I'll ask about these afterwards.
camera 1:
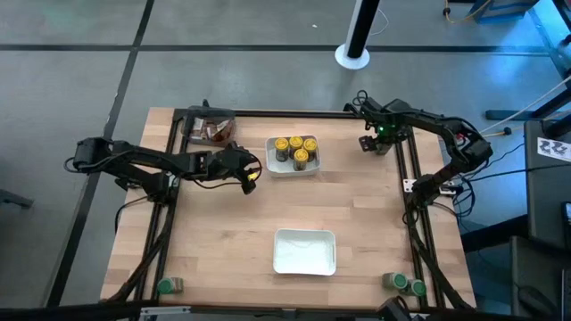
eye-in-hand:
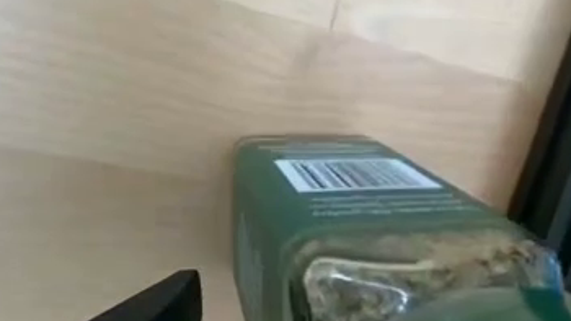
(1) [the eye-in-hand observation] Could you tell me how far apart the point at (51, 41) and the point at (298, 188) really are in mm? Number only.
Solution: 76
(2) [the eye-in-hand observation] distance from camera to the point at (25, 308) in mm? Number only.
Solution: 148
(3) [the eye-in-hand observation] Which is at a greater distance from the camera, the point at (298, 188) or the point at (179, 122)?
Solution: point at (179, 122)
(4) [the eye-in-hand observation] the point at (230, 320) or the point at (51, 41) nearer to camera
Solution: point at (51, 41)
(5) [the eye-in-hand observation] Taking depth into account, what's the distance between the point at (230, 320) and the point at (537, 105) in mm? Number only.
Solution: 117
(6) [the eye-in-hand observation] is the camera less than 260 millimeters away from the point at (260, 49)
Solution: yes
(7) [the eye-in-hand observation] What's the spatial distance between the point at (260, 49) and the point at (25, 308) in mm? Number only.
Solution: 97
